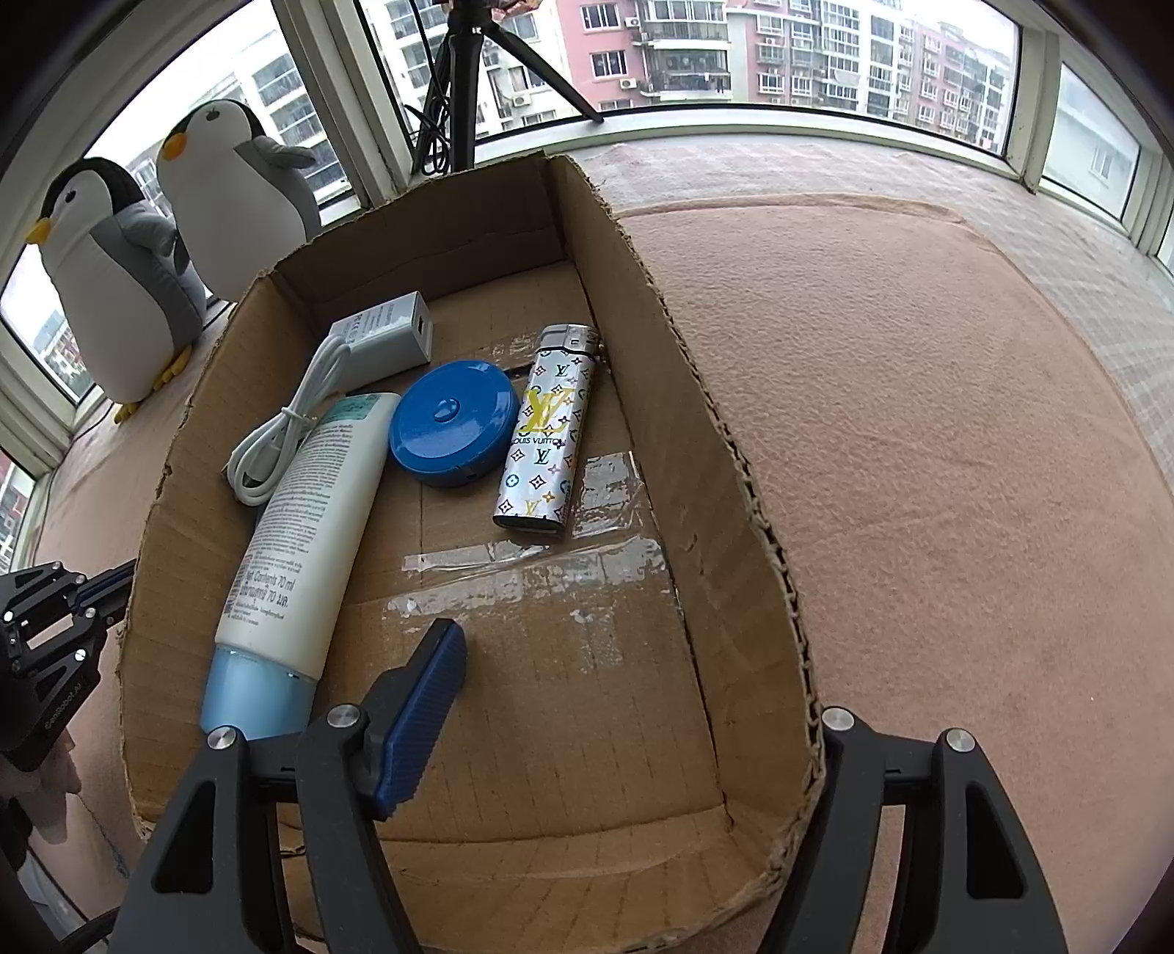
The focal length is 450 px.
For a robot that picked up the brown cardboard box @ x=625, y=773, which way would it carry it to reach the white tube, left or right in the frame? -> left
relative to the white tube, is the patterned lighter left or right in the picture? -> right
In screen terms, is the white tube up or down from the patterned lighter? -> down
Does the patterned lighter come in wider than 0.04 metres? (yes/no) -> no
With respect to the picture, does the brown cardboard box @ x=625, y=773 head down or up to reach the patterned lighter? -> up
